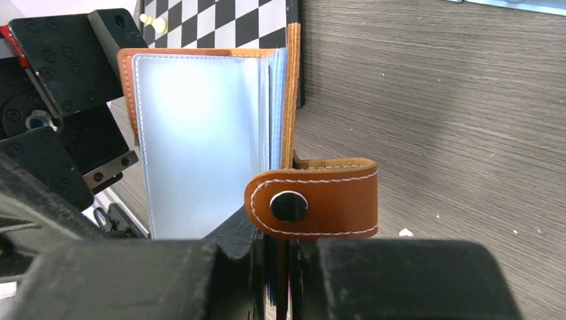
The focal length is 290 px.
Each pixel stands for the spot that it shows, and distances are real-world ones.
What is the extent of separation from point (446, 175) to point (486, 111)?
0.167 feet

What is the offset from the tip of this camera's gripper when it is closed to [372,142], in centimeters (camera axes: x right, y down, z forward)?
(7.8, -3.3, 9.5)

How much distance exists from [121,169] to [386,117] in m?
0.204

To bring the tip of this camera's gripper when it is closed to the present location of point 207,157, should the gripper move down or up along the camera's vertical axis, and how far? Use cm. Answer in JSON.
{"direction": "up", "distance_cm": 1.8}

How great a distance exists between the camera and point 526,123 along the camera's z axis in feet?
0.605

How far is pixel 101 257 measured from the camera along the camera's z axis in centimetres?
3.3

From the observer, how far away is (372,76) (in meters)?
0.249

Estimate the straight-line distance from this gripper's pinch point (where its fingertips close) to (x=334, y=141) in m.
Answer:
0.132

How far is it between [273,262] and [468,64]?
0.679 ft

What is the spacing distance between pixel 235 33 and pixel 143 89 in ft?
0.701

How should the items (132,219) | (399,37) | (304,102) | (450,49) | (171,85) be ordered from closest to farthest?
(171,85)
(450,49)
(399,37)
(304,102)
(132,219)

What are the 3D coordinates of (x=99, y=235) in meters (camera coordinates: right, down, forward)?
(-0.067, 0.027, 0.103)

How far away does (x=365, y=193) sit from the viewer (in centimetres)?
7.4

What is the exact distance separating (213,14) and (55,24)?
232 millimetres

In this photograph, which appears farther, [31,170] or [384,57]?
[384,57]

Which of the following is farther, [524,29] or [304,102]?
[304,102]

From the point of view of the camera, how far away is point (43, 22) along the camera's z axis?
14.9cm

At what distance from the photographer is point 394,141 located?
0.234 metres

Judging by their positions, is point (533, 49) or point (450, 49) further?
point (450, 49)

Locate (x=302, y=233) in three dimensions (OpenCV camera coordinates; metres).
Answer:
(0.005, 0.019, 0.076)

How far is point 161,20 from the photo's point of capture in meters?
0.423

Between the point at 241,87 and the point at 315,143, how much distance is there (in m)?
0.153

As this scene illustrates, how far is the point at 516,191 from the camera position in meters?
0.184

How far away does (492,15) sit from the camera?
7.85 inches

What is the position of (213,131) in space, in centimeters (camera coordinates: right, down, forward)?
(-3.5, -1.5, 14.3)

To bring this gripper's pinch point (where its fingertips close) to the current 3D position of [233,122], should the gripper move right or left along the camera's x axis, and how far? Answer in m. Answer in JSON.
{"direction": "left", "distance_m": 0.022}

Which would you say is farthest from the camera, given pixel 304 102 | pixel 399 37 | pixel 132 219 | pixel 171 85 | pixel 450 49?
pixel 132 219
